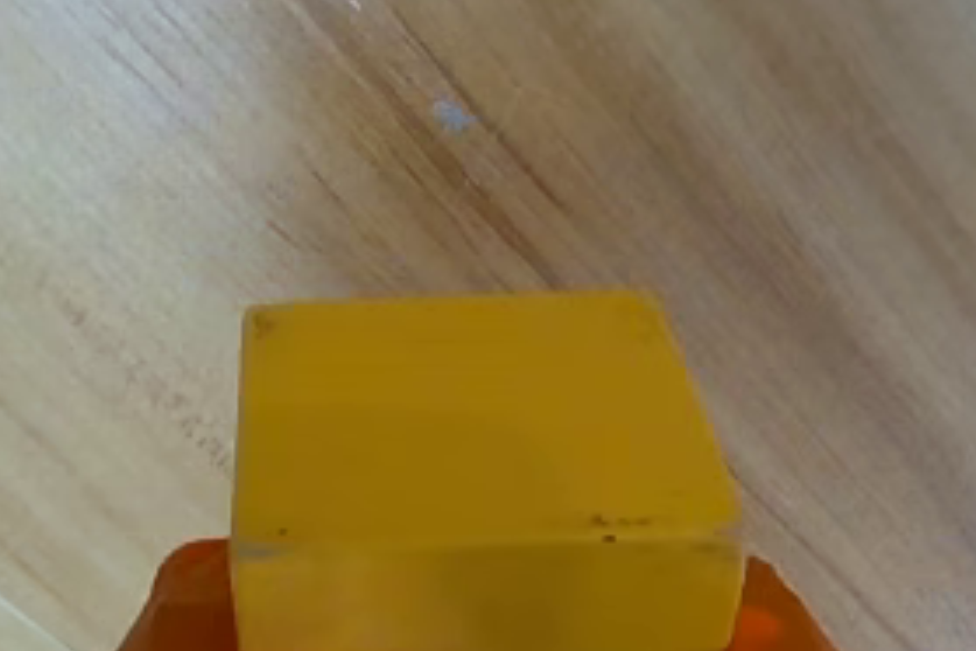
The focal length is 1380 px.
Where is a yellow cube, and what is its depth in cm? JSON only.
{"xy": [488, 512], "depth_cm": 11.2}
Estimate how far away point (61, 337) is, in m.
0.18
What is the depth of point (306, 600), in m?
0.11
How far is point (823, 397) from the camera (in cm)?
18.8
